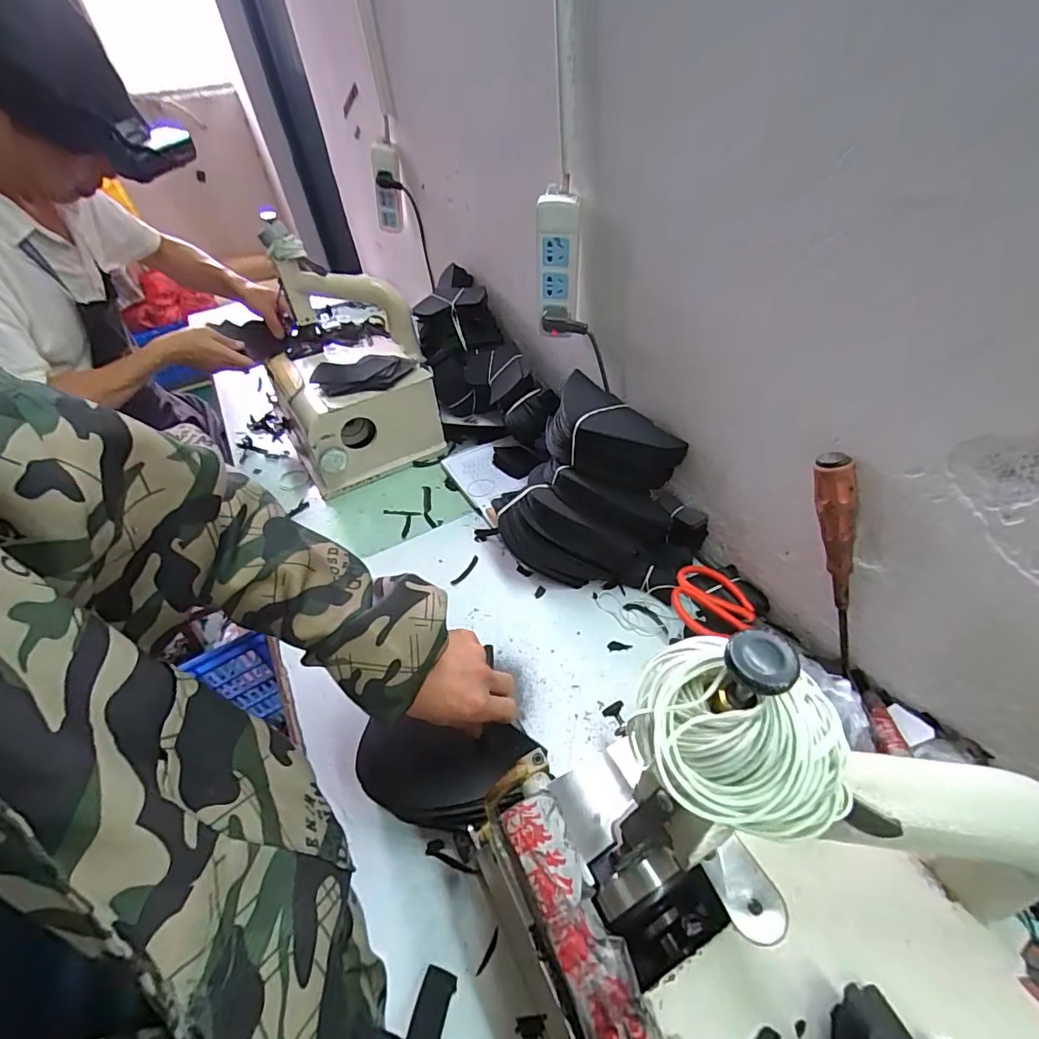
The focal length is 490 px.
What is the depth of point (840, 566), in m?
0.461
